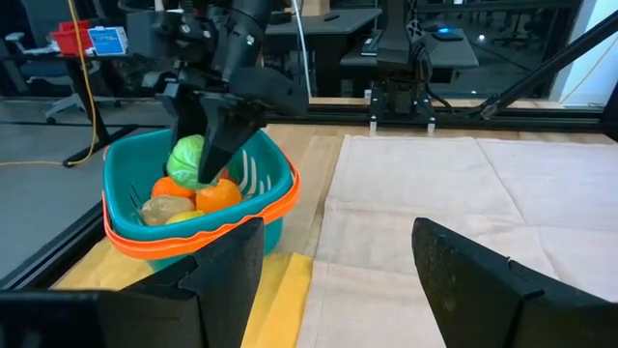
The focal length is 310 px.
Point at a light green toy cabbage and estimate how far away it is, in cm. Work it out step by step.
Position in the image: (183, 162)
Edges: (184, 138), (187, 187)
Apparent size = √((187 - 184)² + (187 - 138)²) = 49 px
Physical size ≈ 4.7 cm
Distance = focal length × physical size / apparent size = 310 × 4.7 / 49 = 29.7 cm
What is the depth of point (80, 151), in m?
2.454
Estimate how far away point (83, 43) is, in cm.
184.4
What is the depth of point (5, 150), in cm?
254.5
